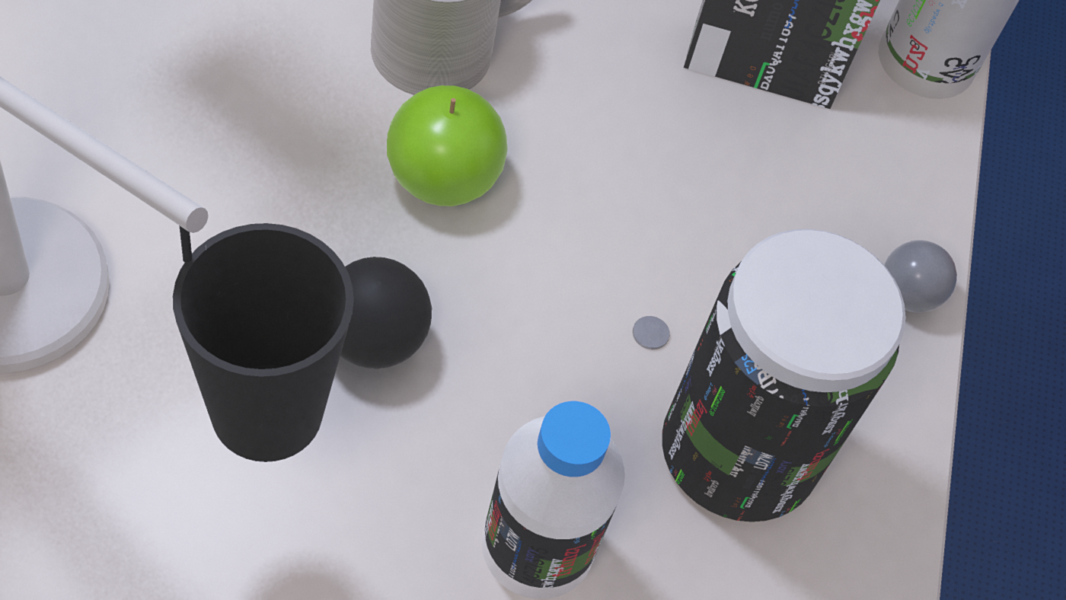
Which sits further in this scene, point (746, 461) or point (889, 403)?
point (889, 403)

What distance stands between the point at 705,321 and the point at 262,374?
13.32 inches

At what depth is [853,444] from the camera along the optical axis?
0.843 meters

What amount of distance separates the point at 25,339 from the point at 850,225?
0.453 metres

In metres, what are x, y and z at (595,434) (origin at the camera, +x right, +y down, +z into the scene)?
(0.026, 0.057, 0.685)

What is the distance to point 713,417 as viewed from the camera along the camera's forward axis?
2.443 ft

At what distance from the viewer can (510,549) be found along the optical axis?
74.1 cm

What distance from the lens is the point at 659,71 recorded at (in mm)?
957

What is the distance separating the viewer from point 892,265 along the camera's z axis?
34.28 inches

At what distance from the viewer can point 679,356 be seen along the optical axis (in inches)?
33.73

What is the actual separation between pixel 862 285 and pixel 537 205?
0.239 meters

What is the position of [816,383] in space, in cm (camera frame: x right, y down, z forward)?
(12.1, 3.6, 68.8)

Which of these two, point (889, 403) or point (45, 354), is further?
point (889, 403)

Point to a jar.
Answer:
(782, 373)

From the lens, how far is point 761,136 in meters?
0.942

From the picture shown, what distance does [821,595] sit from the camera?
79.6 centimetres

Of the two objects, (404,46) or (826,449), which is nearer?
(826,449)

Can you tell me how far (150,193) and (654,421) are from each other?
13.17 inches
